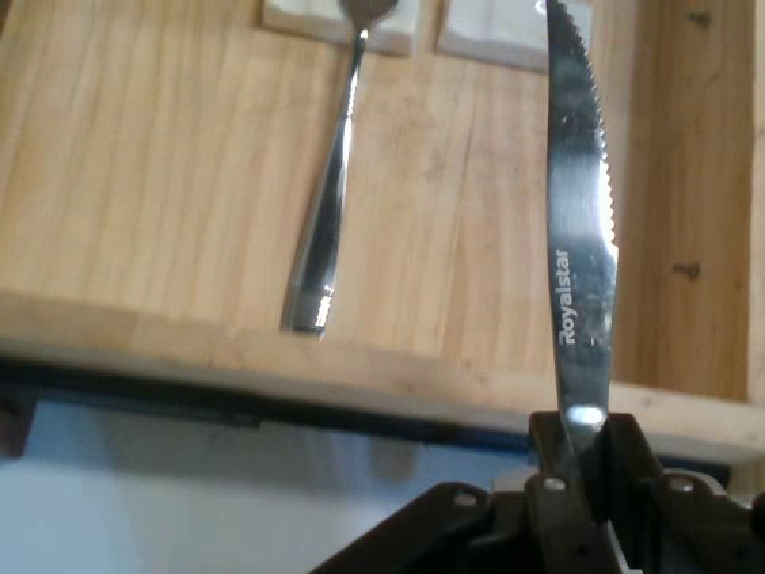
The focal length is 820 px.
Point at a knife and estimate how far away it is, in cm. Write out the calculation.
Position in the image: (583, 251)
Edge pixels: (549, 227), (614, 226)
Size in pixels = √((614 − 549)² + (227 − 226)²) = 65 px
Actual size ≈ 1.4 cm
Depth = focal length × actual size / size in pixels = 820 × 1.4 / 65 = 17.7 cm
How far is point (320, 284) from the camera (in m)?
0.371
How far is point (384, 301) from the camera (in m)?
0.378
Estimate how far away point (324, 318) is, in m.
0.367
